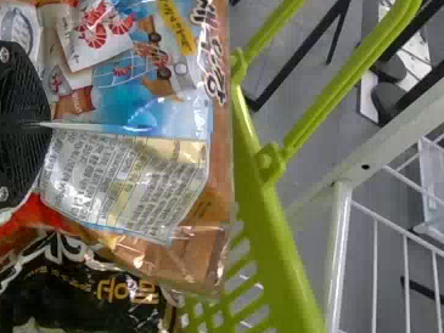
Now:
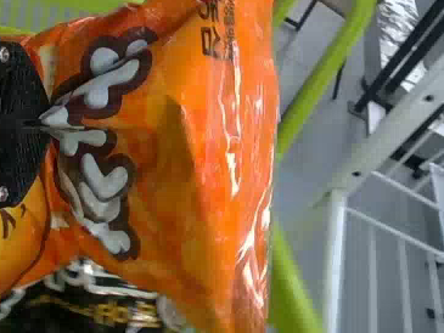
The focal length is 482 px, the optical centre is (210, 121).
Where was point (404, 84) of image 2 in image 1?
[399, 53]
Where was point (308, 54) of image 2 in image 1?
[305, 15]
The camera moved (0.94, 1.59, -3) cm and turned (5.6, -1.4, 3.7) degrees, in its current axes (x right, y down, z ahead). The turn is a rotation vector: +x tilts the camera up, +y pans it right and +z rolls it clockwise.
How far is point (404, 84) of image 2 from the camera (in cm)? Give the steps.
Same point in image 1: (399, 53)
Lens distortion: small
With the camera's turn undone = (399, 53) rotated by (-5.6, 1.4, -3.7) degrees = (407, 88)
Shift in y = 88 - 84 = 4 px, too small to triangulate
Estimated depth ≈ 278.7 cm
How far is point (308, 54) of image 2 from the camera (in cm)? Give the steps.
Same point in image 1: (305, 15)
Lens distortion: small
With the camera's turn undone = (305, 15) rotated by (-5.6, 1.4, -3.7) degrees = (310, 57)
Shift in y = 57 - 54 = 3 px, too small to triangulate
Estimated depth ≈ 259.4 cm
